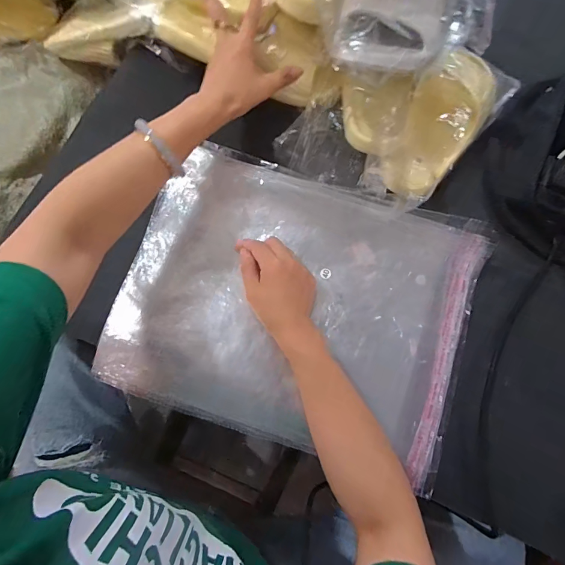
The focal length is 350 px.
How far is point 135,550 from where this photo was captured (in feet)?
0.78

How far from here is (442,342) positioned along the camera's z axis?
1.310ft

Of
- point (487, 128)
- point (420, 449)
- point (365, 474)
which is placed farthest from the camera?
point (487, 128)

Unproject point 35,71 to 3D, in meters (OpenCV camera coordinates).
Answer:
(-0.417, -0.356, 0.586)

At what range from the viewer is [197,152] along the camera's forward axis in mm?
439

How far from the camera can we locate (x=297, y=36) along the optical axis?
0.44 meters

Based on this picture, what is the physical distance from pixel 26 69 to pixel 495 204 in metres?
0.76

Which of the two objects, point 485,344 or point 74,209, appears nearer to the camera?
point 74,209

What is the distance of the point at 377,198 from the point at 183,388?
31.6 centimetres

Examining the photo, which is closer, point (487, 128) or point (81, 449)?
point (81, 449)

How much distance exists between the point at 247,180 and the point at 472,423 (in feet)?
1.26

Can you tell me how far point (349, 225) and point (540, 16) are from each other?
0.51 metres

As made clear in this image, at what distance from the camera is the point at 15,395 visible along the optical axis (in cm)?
23.7

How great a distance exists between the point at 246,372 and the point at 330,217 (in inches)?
8.30

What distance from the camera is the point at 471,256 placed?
1.335 feet

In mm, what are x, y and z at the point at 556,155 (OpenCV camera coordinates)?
(351, -163, 445)

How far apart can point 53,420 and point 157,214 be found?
275 mm

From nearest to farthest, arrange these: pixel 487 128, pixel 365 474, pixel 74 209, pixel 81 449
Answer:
1. pixel 74 209
2. pixel 365 474
3. pixel 81 449
4. pixel 487 128

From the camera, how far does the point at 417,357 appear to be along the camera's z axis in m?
0.40

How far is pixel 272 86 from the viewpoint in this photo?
40.5cm

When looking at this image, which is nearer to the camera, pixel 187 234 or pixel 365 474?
pixel 365 474

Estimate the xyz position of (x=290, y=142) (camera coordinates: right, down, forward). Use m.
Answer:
(0.010, -0.168, 0.418)

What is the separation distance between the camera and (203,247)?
0.43m
